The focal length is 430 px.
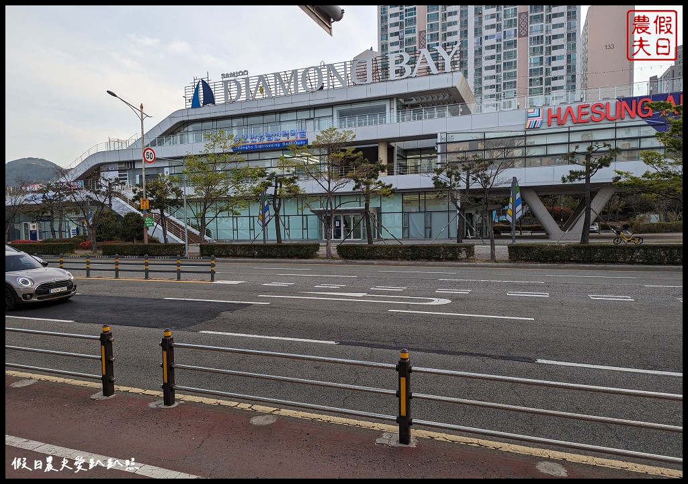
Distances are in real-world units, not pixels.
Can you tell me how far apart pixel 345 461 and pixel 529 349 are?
4.84 metres

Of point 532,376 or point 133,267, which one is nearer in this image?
point 532,376

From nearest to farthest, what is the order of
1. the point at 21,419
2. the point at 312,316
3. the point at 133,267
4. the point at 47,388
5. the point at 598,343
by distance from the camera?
the point at 21,419
the point at 47,388
the point at 598,343
the point at 312,316
the point at 133,267

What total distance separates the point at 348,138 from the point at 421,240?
10.7 metres

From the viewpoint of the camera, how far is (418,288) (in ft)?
48.9

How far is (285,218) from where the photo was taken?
43.9 meters

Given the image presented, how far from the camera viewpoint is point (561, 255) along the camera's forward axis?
21203 millimetres

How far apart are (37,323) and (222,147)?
2739 centimetres

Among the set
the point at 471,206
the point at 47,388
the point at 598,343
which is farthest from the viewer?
the point at 471,206

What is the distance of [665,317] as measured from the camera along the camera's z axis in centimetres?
984

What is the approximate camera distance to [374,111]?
1626 inches

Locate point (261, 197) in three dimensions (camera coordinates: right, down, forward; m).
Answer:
(-5.97, -3.19, 31.33)

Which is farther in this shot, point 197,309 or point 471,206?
point 471,206

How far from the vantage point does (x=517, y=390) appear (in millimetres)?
5852

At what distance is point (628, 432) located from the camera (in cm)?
471

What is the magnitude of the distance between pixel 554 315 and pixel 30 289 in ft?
44.2

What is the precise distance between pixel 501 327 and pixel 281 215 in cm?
3617

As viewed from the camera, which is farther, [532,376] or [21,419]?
[532,376]

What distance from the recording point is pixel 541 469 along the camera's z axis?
3.85 m

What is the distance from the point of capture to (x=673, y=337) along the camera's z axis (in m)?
8.17

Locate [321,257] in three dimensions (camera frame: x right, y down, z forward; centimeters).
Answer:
(-141, 95, 2716)

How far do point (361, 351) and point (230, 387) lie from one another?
7.93ft

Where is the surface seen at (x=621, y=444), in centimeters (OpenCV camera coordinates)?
(288, 209, 448)
